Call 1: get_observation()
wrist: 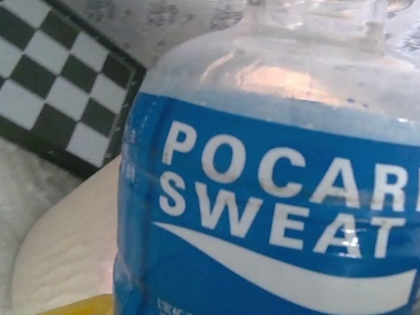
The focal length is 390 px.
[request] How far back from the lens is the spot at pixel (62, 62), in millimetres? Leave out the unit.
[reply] 459
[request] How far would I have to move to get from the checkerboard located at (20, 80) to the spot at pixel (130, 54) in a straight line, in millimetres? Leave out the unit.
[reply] 207
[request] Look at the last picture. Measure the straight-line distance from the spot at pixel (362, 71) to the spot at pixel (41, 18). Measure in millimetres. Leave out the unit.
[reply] 475
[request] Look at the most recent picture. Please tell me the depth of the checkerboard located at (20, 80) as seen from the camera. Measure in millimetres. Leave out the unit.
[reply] 416
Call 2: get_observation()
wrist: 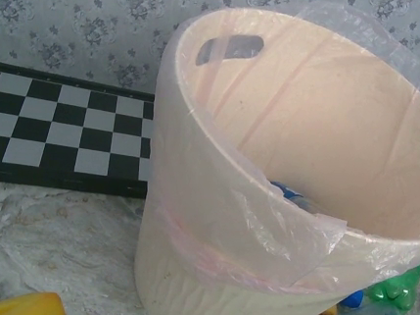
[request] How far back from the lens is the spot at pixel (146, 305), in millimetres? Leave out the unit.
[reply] 435
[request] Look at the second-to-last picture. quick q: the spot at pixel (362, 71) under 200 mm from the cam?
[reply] Yes.
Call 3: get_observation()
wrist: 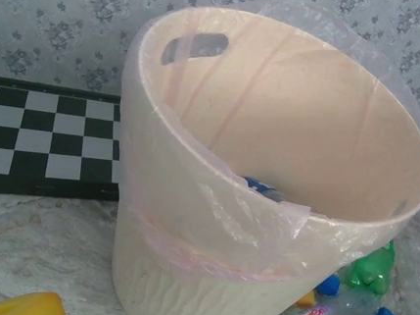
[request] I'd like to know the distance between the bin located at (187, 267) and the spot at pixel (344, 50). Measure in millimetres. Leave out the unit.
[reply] 277
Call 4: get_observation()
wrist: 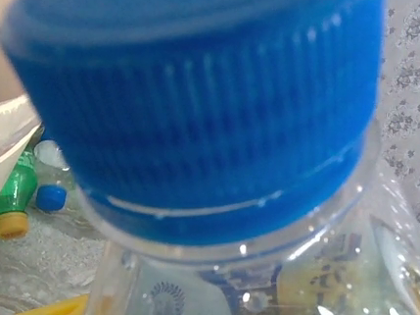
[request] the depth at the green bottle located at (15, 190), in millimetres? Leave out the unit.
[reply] 420
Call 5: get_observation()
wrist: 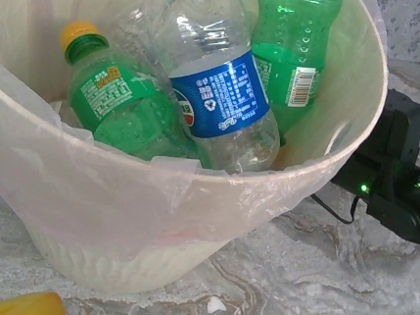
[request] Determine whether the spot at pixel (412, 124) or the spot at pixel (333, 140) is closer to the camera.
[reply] spot at pixel (333, 140)
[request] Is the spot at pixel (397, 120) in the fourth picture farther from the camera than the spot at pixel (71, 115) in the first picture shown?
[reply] Yes.
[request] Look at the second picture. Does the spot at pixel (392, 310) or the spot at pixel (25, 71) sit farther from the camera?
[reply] spot at pixel (25, 71)
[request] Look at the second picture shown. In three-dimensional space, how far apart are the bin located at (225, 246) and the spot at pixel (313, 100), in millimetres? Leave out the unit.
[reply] 261
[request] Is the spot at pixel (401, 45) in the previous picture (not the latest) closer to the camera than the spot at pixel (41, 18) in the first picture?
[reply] No.
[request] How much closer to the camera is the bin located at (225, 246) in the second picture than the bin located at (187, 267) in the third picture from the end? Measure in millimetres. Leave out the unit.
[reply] 45
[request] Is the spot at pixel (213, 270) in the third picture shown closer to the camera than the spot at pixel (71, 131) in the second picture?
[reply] Yes.
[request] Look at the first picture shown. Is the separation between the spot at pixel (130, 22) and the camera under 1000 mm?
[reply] Yes.
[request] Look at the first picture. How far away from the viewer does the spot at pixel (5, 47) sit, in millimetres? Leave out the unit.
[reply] 418
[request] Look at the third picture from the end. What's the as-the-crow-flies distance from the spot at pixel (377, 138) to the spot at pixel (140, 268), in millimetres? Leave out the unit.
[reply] 270
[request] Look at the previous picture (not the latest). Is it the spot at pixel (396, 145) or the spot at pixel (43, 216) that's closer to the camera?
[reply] spot at pixel (43, 216)
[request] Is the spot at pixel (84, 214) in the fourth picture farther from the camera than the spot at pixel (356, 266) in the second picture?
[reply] Yes.
